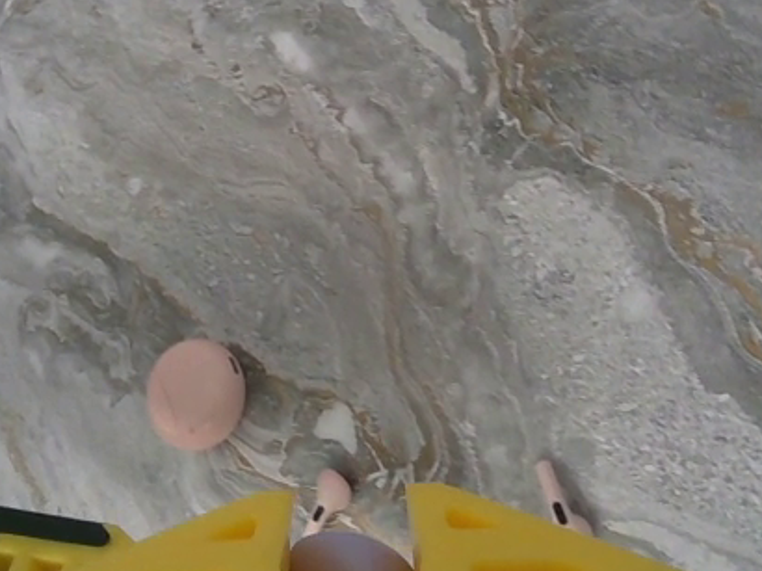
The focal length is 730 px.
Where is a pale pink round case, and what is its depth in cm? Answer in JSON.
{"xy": [196, 393], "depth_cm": 31.8}
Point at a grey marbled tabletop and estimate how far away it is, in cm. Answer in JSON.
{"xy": [638, 134], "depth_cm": 26.1}
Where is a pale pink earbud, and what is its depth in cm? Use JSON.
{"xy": [558, 491], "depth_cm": 24.3}
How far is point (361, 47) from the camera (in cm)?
33.3
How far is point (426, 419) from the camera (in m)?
0.282
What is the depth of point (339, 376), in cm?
30.6
